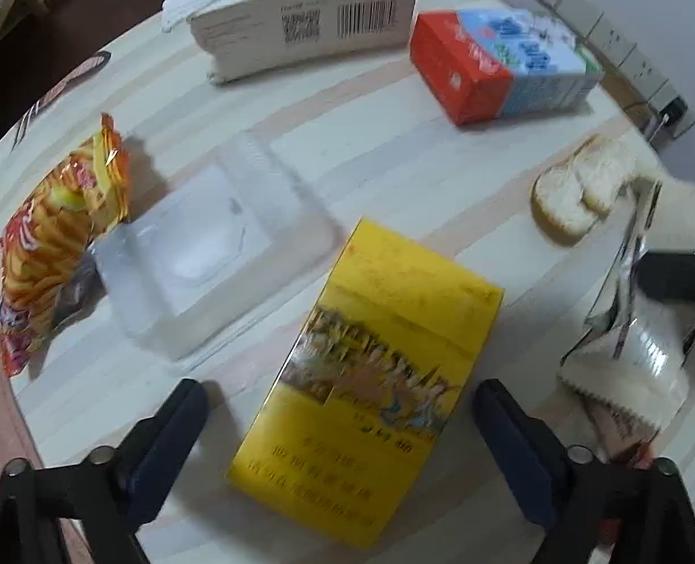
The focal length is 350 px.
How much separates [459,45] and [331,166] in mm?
79

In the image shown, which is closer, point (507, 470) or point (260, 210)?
point (507, 470)

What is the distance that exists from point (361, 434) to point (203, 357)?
6.4 centimetres

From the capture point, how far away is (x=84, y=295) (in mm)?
121

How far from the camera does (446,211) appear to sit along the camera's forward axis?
0.134 meters

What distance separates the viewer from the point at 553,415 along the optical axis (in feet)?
0.378

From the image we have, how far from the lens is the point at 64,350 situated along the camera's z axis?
0.119m

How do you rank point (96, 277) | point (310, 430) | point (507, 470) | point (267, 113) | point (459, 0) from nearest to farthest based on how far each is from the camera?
point (507, 470)
point (310, 430)
point (96, 277)
point (267, 113)
point (459, 0)

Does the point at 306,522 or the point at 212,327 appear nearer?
the point at 306,522

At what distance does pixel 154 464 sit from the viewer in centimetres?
6.9

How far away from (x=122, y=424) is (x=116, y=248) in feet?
0.236

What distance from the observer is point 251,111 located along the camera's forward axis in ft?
0.478

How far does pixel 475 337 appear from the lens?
0.109m

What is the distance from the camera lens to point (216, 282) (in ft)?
0.401

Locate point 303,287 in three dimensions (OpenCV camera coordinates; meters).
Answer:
(-0.016, 0.002, 0.127)

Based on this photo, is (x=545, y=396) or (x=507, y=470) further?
(x=545, y=396)

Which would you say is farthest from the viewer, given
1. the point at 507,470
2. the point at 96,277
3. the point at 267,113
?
the point at 267,113

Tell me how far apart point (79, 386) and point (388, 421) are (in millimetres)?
131

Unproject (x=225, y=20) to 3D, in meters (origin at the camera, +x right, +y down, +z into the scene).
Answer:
(-0.053, -0.116, 0.115)

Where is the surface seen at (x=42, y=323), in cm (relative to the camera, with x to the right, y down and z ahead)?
(-13.8, 1.9, 11.3)

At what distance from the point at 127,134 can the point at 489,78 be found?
175 mm

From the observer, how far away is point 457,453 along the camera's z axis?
0.112 metres

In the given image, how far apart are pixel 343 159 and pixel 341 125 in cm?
1.9
